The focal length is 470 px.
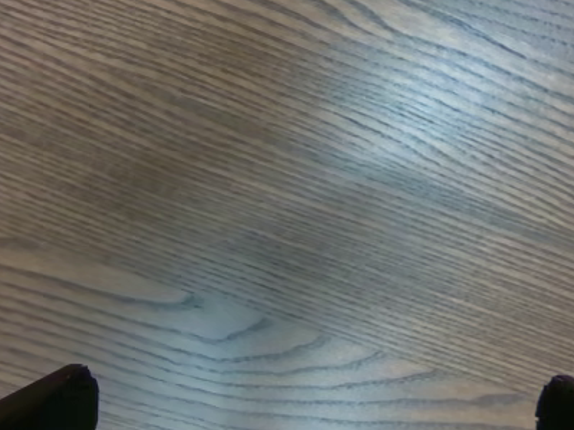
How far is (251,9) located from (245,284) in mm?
127

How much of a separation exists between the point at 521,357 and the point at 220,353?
0.16 metres

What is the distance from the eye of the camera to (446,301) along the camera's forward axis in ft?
0.76

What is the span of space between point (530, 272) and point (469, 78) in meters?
0.10

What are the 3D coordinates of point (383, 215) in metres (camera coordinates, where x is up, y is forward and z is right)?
(0.000, 0.223, 0.047)

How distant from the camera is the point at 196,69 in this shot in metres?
0.21

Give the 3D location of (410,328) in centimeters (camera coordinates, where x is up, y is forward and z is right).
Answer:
(-5.8, 23.5, 6.4)

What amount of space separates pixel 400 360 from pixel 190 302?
0.369 ft

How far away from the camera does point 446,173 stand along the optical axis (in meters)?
0.22

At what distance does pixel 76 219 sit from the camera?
232mm

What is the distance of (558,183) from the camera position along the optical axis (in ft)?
0.71

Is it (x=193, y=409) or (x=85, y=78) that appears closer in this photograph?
(x=85, y=78)

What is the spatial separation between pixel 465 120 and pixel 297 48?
8.3cm

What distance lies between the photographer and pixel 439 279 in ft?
0.75

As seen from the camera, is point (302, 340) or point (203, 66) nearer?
point (203, 66)

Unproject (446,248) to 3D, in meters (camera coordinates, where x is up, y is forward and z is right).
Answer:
(-0.016, 0.225, 0.079)

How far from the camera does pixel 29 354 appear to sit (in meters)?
0.25

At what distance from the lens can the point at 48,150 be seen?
0.740 feet

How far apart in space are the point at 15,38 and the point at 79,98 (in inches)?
1.43

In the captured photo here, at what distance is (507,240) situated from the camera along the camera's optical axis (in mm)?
223

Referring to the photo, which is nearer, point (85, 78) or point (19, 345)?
point (85, 78)
